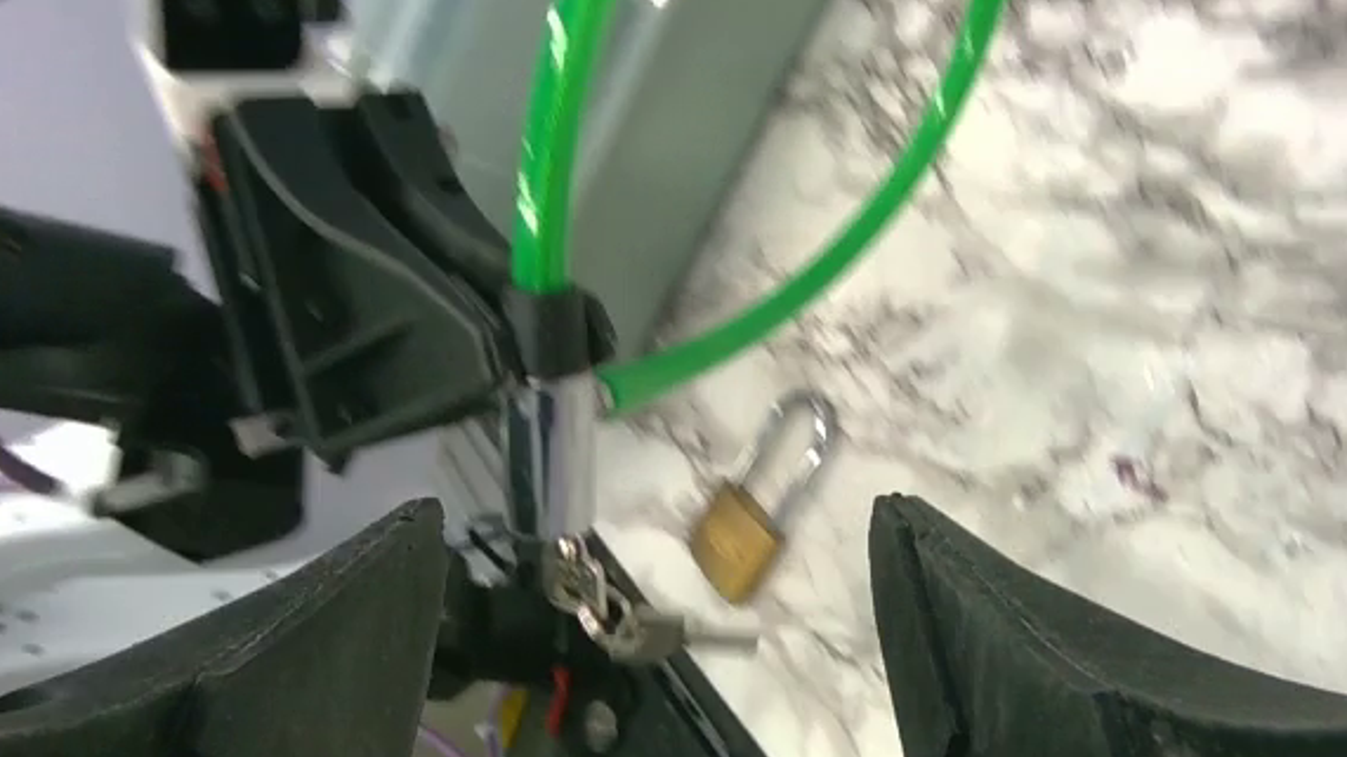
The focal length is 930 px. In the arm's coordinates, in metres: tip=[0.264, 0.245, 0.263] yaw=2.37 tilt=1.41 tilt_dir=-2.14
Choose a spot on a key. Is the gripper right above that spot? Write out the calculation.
Key: pixel (626, 630)
Going straight down, the gripper lands at: (1281, 661)
Gap right in the picture ≈ -0.079 m
Gap up in the picture ≈ 0.000 m
Picture right, in the arm's axes = (cos(yaw), sin(yaw)) = (cos(2.37), sin(2.37)) = (-0.717, 0.697)
Picture up, in the arm's axes = (-sin(yaw), cos(yaw)) = (-0.697, -0.717)
Move = gap right · picture right + gap up · picture up = -0.079 · (-0.717, 0.697) + 0.000 · (-0.697, -0.717) = (0.057, -0.055) m
Goal = tip + move = (0.264, 0.245) + (0.057, -0.055) = (0.321, 0.190) m
Distance to move = √(0.057² + (-0.055)²) = 0.079 m
Lined up (within 0.02 m)? 0.079 ≥ 0.02, so no
